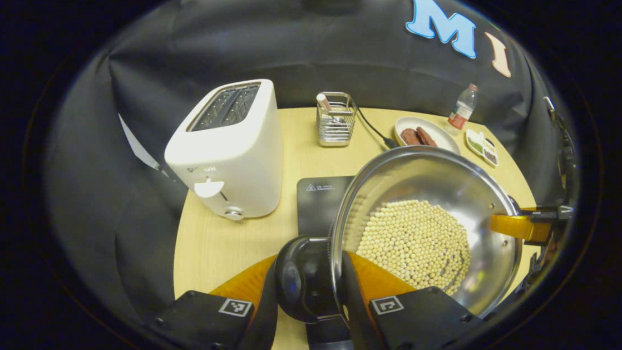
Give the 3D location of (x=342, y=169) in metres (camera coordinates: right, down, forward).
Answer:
(0.065, -0.012, 0.356)

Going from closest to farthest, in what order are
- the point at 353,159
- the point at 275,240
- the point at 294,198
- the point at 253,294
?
the point at 253,294 < the point at 275,240 < the point at 294,198 < the point at 353,159

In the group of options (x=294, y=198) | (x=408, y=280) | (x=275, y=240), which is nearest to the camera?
(x=408, y=280)

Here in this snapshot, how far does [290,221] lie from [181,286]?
24.8 cm

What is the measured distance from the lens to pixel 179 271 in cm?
19.8

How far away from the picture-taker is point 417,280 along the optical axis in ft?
0.487

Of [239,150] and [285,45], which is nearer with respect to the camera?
[239,150]

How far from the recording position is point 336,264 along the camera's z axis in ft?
0.367

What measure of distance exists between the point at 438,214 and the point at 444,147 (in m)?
0.331

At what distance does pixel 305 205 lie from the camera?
9.68 inches

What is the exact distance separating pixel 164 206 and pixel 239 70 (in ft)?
1.565

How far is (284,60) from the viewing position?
0.369m

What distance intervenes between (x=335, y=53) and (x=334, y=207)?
1.417 feet

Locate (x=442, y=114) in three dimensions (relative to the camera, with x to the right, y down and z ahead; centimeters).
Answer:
(52.8, -27.4, 53.2)

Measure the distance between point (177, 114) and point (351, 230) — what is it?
61.8cm

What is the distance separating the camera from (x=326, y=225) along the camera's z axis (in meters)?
0.226

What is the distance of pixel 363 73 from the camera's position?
415 millimetres

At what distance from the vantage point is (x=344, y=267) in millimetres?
111

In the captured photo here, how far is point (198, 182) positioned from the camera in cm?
17.9

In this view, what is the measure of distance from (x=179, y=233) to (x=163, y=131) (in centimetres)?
46.4

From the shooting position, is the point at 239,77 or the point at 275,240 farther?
the point at 239,77

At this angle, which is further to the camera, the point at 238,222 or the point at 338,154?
the point at 338,154

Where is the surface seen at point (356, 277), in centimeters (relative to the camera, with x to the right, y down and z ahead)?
(3.0, 7.5, 9.5)
